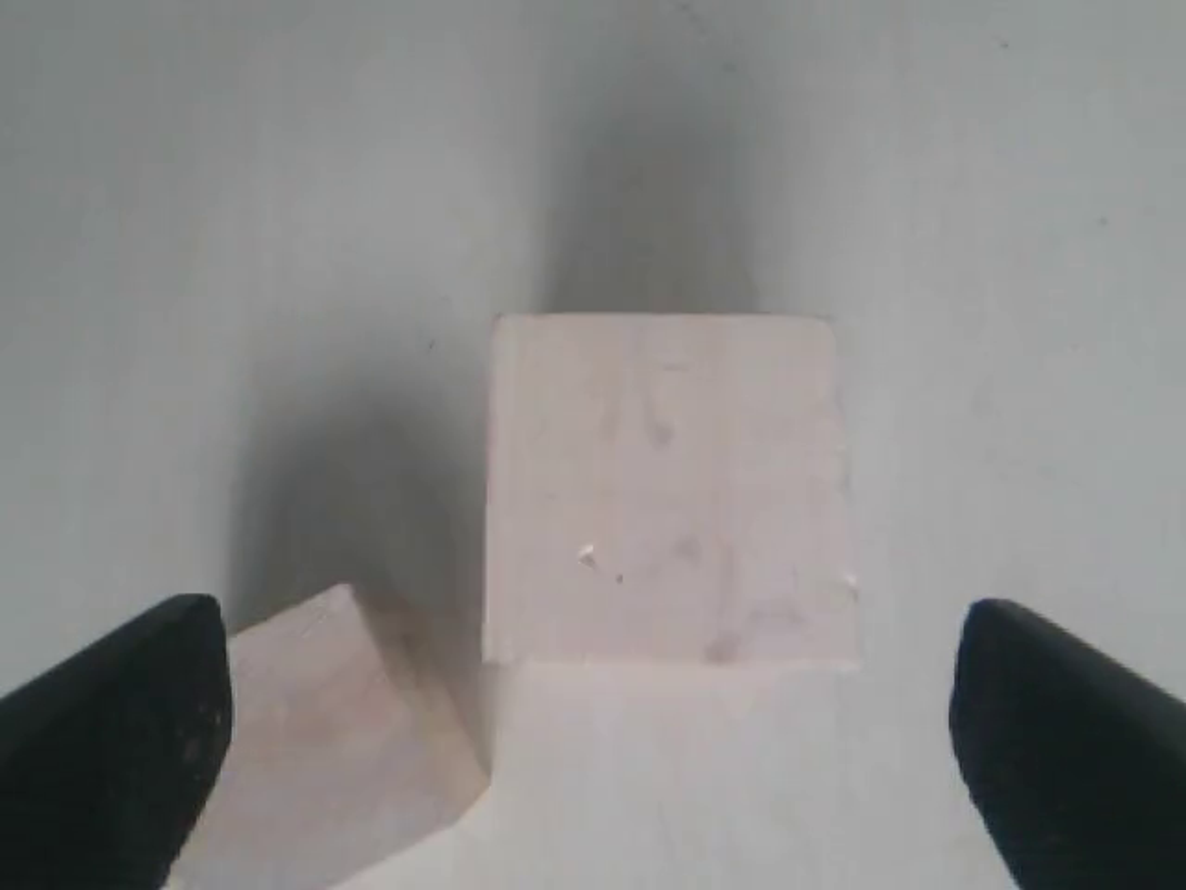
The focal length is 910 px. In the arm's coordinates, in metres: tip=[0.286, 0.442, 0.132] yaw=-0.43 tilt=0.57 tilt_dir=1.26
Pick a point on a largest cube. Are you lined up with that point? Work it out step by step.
Largest cube: at (664, 505)
Spot straight below the gripper: (605, 633)
Offset right in the picture ≈ 0.013 m
Offset up in the picture ≈ 0.027 m
Picture right, in the arm's axes = (cos(yaw), sin(yaw)) = (cos(-0.43), sin(-0.43)) = (0.909, -0.417)
Picture up, in the arm's axes = (-sin(yaw), cos(yaw)) = (0.417, 0.909)
Move = offset right × picture right + offset up × picture up = 0.013 × (0.909, -0.417) + 0.027 × (0.417, 0.909) = (0.023, 0.019) m
Goal = tip + move = (0.286, 0.442) + (0.023, 0.019) = (0.309, 0.461) m
Length of the move = √(0.023² + 0.019²) = 0.030 m
Lined up (within 0.02 m)? 0.030 ≥ 0.02, so no
